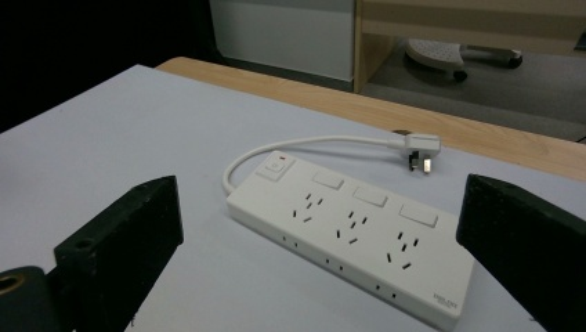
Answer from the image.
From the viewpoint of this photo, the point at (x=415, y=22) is 1.30 meters away.
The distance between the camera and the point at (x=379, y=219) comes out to 0.26 meters.
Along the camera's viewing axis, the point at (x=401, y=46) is 2.04 meters out.
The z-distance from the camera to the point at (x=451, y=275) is 0.22 meters.
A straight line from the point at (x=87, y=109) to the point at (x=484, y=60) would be 2.07 meters long.
